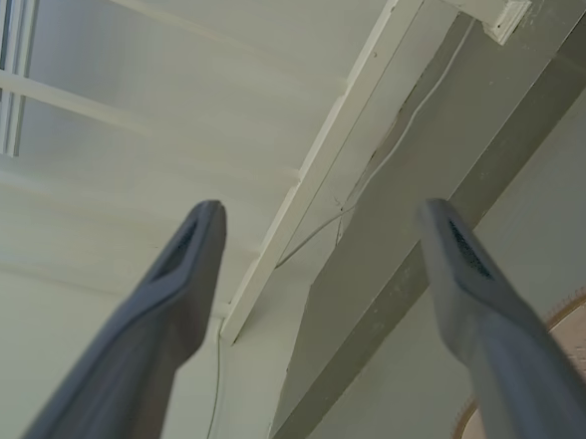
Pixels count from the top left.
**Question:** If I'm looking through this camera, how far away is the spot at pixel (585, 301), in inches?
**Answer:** I'd estimate 16.3 inches.

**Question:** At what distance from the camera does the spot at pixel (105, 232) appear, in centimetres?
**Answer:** Estimated at 106.5 centimetres.

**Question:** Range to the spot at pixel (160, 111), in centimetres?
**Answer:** Estimated at 105.7 centimetres.

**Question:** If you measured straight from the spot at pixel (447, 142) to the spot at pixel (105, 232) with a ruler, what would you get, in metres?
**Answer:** About 0.730 metres, straight-line.

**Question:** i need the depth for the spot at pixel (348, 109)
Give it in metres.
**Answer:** It's about 0.792 metres away.

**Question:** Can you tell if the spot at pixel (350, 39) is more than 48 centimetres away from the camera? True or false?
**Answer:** True

